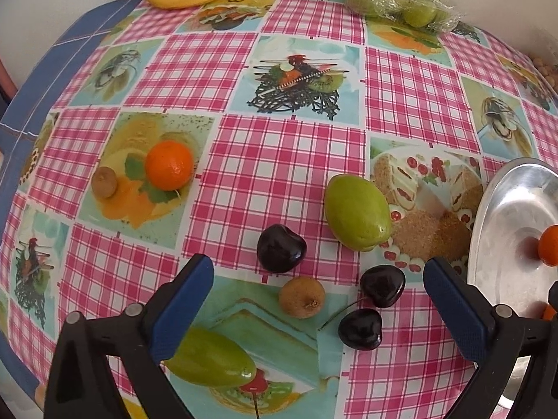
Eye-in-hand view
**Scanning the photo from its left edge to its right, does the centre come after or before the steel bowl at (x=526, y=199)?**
Before.

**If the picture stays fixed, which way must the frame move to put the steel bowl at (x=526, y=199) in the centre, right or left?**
Right.

